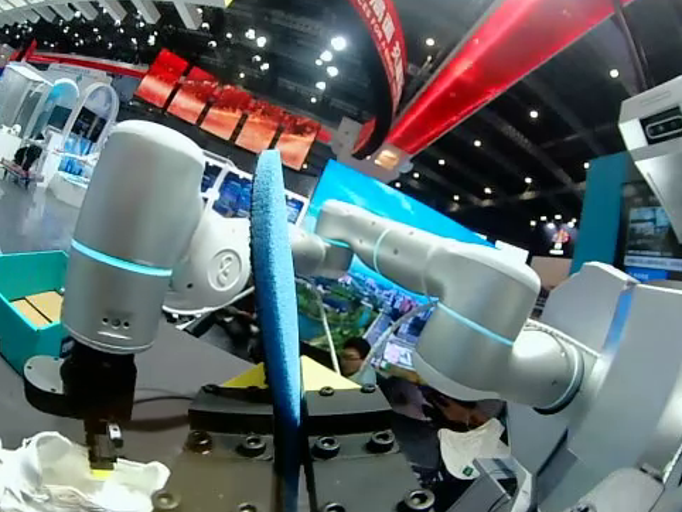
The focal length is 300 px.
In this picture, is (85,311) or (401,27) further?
(401,27)

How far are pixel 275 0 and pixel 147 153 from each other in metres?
5.67

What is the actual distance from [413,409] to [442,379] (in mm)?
2991

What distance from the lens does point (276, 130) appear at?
6.42 metres

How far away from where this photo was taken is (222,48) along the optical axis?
5225 mm

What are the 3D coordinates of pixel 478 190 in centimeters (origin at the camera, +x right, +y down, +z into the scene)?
(376.1, -172.0, 735.4)

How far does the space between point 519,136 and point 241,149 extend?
6.18 m

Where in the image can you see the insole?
[272,265]

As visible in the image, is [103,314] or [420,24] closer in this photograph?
[103,314]

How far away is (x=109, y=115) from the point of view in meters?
3.82

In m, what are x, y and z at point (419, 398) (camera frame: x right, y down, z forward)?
(0.957, 1.649, 3.146)

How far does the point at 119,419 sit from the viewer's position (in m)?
0.19

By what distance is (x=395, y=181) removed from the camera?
7.37 metres

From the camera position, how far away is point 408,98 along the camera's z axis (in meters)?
5.55

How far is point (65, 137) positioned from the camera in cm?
304.9

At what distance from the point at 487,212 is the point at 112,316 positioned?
8.38m

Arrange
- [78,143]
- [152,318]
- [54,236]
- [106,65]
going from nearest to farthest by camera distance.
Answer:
[152,318], [54,236], [78,143], [106,65]

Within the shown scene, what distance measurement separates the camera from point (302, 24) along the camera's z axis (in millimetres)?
4216
